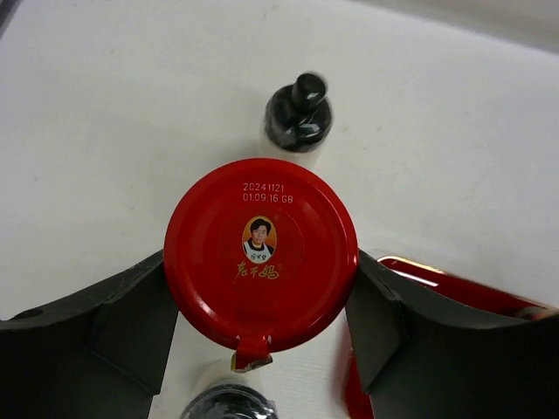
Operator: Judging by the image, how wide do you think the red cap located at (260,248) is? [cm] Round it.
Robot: Around 7 cm
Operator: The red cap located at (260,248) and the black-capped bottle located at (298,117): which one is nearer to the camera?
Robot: The red cap
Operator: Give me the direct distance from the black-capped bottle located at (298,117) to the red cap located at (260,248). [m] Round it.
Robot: Around 0.19 m
